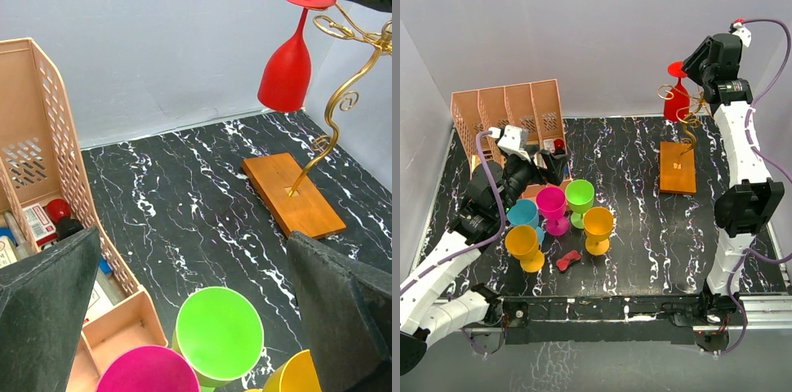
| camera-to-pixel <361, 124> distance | 80.0 centimetres. |
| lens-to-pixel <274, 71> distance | 51.8 centimetres. |
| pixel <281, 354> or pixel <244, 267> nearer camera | Pixel <281, 354>. |
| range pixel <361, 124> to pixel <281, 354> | 61.1 centimetres. |
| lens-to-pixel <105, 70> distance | 58.5 centimetres. |
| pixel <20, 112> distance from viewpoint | 40.7 centimetres. |
